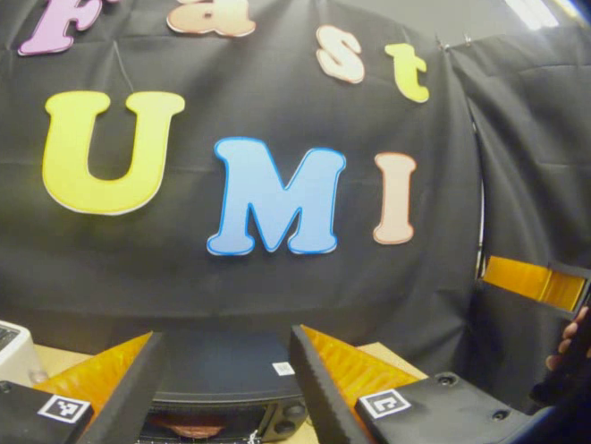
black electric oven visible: Yes.
